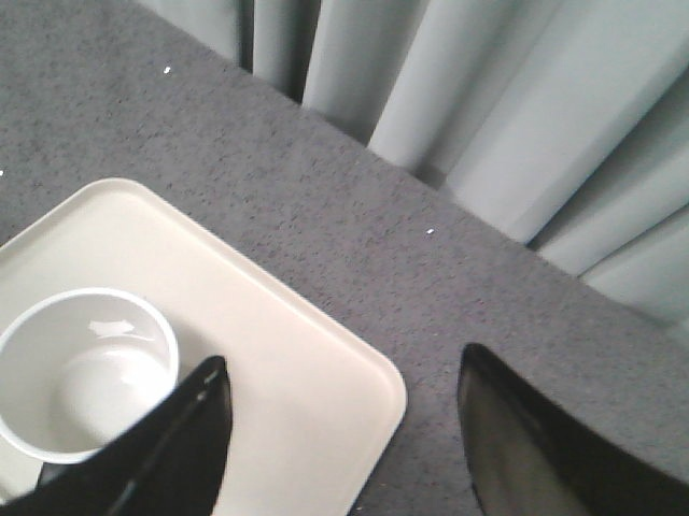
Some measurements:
farther from camera: pixel (660, 103) than pixel (271, 133)? Format: JSON Answer: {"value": false}
Depth of pixel (321, 382) from the viewer? Report lengths in metres. Format: JSON Answer: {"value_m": 0.395}
From where this photo was taken, how far away is pixel (640, 363)? Report lengths in metres. Format: JSON Answer: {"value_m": 0.468}
please estimate depth for pixel (336, 172)
Report lengths in metres. Format: JSON Answer: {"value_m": 0.505}
What's the range from the camera to pixel (242, 406)? Report lengths in metres. Format: JSON Answer: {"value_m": 0.376}
